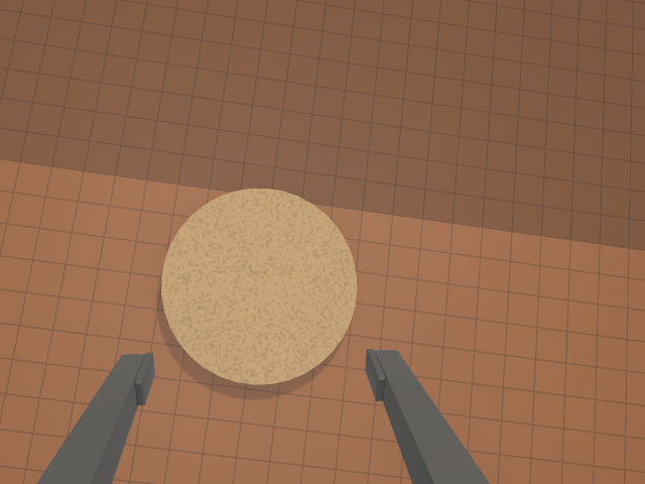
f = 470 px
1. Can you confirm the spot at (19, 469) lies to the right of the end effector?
No
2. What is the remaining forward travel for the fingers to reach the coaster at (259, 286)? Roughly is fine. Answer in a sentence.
Only counting the approach direction, the coaster is forward of the fingertip plane by 74 mm.
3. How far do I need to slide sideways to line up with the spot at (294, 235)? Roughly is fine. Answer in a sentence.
Measured left/right from the fingertips, the spot at (294, 235) sits 17 mm to the right.
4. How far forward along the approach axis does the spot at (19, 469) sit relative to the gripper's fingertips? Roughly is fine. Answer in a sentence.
The fingertips would draw even with the spot at (19, 469) after a forward move of 38 mm.
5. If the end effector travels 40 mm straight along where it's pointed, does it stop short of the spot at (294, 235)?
Yes
